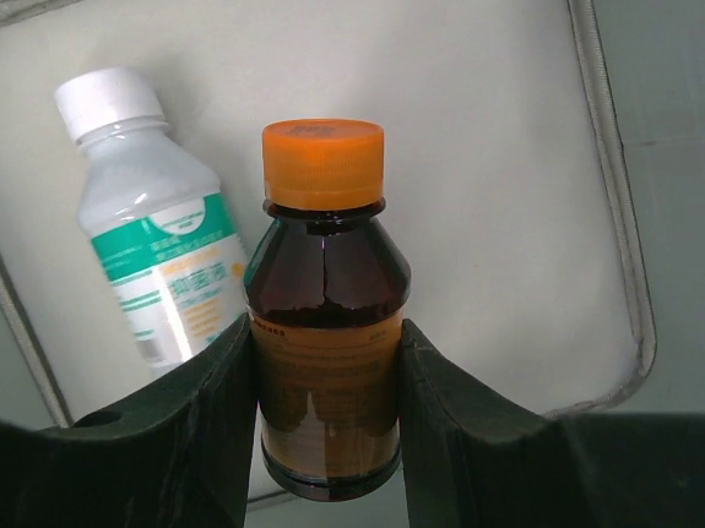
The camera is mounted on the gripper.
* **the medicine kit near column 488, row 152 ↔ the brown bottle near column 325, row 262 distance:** 4.0 inches
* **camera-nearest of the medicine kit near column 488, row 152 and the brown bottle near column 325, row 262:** the brown bottle
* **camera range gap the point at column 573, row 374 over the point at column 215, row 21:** 1.2 inches
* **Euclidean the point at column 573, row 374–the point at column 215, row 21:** 7.8 inches
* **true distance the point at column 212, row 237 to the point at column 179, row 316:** 1.1 inches
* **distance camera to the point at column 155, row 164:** 5.9 inches
